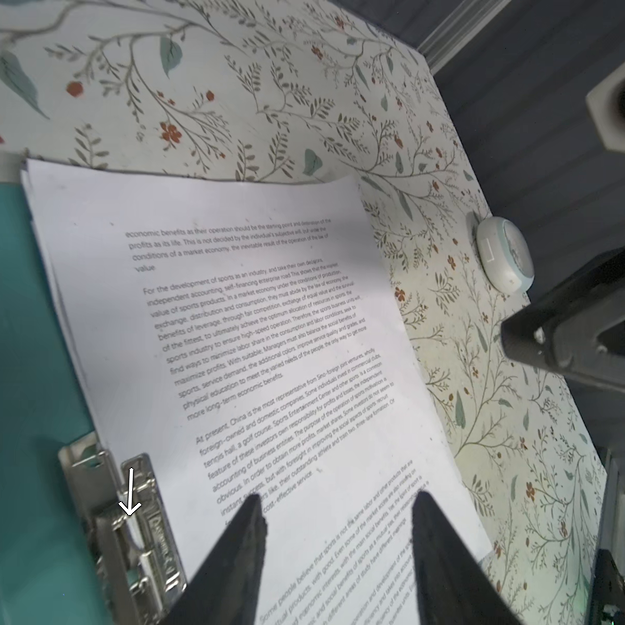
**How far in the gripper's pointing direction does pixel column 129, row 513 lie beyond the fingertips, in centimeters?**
2.9 cm forward.

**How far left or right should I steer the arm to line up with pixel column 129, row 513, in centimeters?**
Looks like 8.0 cm left.

